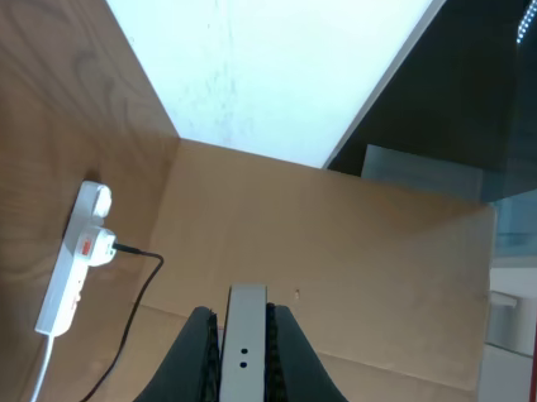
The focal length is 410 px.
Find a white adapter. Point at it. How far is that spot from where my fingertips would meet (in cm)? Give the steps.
Where the fingertips would meet: at (238, 329), depth ≈ 9.5 cm
White adapter: at (85, 248), depth ≈ 52.3 cm
Ahead = object depth - fingertip depth = 52.3 - 9.5 = 42.8 cm
Right of the fingertips ≈ -19.9 cm
Down from the fingertips ≈ 4.8 cm
Distance = √(ahead² + right² + down²) = √(42.8² + (-19.9)² + 4.8²) = 47.4 cm
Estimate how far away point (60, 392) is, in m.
0.647
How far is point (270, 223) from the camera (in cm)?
95.6
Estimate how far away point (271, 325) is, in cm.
8.2
